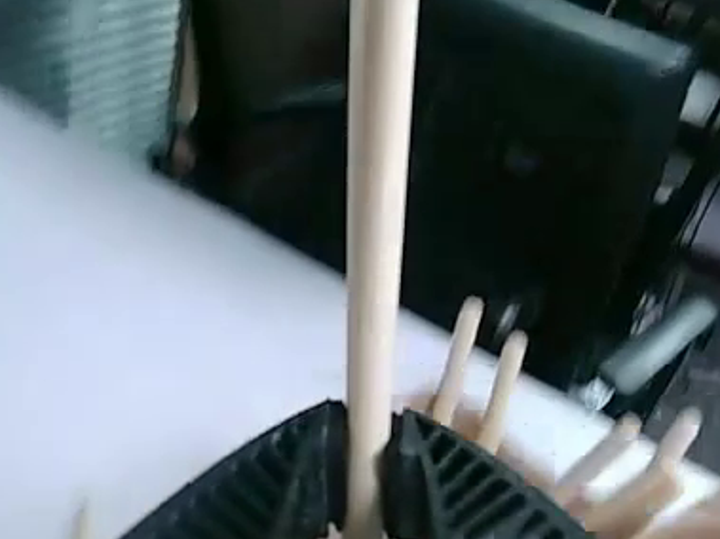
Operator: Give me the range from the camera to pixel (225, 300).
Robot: The camera is 52.1 cm from pixel (225, 300).
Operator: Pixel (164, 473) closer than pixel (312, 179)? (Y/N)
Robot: Y
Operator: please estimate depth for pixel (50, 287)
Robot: The camera is 49.8 cm from pixel (50, 287).
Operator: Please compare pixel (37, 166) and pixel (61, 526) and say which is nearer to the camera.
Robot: Pixel (61, 526) sits closer.
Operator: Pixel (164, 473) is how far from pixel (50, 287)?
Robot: It comes to 15.2 cm.
